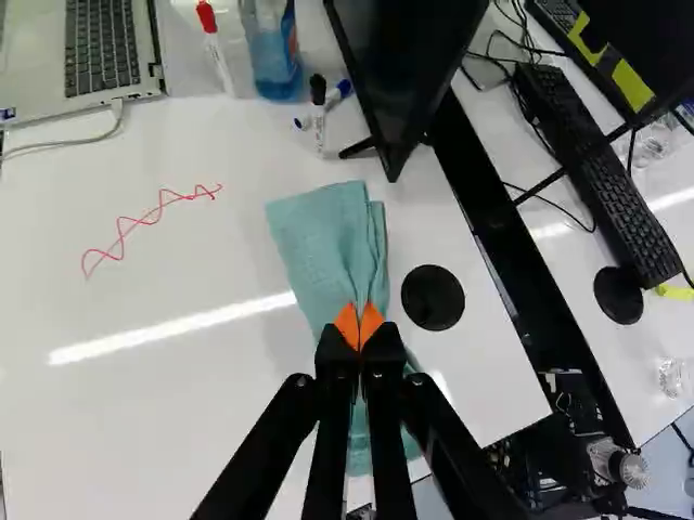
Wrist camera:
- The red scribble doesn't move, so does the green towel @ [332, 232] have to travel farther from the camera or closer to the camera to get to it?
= farther
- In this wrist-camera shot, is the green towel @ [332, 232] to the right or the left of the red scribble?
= right
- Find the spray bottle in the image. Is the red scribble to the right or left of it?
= left
